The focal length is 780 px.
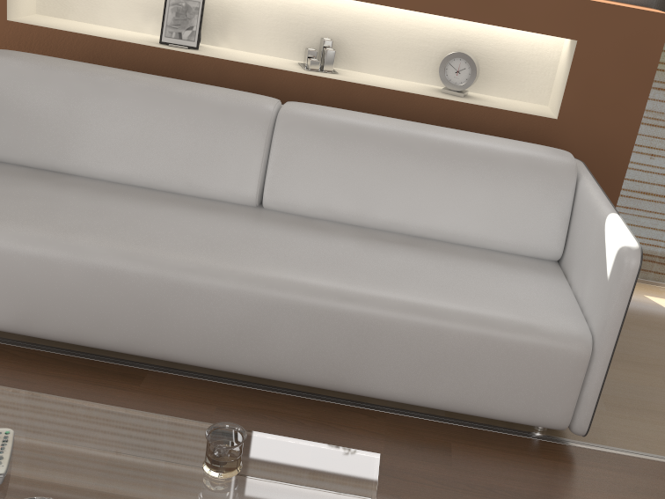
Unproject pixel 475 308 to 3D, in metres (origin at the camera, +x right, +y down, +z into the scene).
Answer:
(0.40, 0.17, 2.18)

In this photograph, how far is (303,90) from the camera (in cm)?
315

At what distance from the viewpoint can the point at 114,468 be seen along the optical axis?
4.97 ft

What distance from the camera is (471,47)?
3247 mm

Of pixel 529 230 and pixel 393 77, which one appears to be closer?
pixel 529 230

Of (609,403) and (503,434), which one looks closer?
(503,434)

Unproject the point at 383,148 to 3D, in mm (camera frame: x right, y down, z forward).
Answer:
(174, -342, 2624)

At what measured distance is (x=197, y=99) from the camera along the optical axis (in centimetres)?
267

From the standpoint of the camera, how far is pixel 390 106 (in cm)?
313

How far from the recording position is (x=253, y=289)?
2.17 metres

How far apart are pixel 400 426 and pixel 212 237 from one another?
2.60ft

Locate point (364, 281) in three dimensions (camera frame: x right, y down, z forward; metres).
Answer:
(0.09, 0.09, 2.24)

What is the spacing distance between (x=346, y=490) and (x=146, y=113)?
1.59 m

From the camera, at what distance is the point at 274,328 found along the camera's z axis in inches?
86.7

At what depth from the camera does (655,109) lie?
309cm

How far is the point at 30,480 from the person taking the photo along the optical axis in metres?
1.46

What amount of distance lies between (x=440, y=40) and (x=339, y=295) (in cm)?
154

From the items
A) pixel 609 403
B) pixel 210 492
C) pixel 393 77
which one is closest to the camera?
pixel 210 492

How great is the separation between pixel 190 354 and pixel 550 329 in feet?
3.34

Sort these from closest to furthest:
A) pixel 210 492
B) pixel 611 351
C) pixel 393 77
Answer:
pixel 210 492 → pixel 611 351 → pixel 393 77

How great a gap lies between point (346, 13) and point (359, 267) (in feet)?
4.59

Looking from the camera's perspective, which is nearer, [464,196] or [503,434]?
[503,434]

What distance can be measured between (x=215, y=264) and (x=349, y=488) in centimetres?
86
